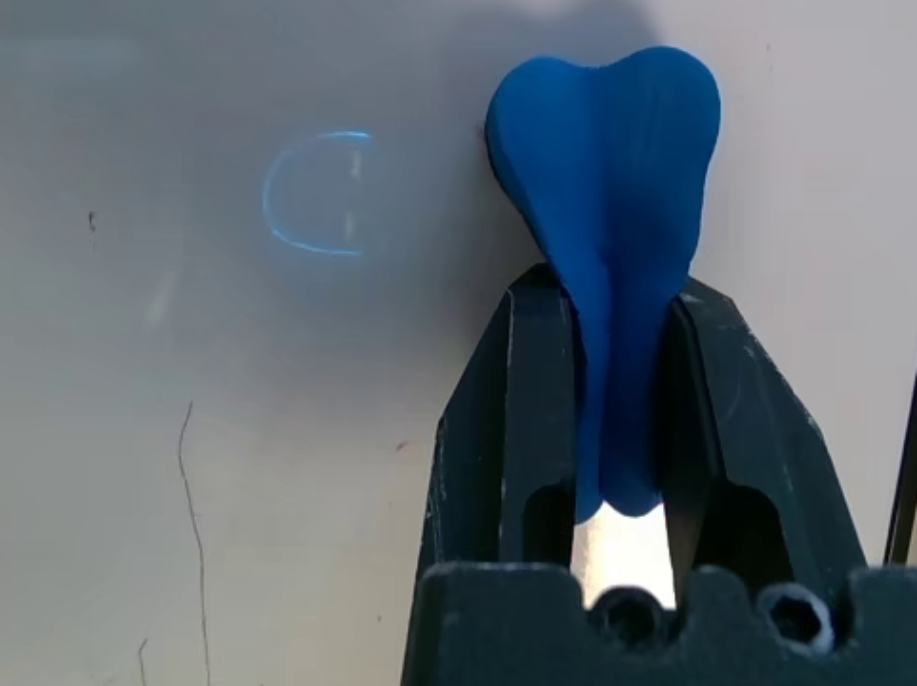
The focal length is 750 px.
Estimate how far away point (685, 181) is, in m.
0.11
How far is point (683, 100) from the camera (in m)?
0.11
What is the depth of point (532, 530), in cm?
7.6
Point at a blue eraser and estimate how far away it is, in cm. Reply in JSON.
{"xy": [601, 151], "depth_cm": 11.2}
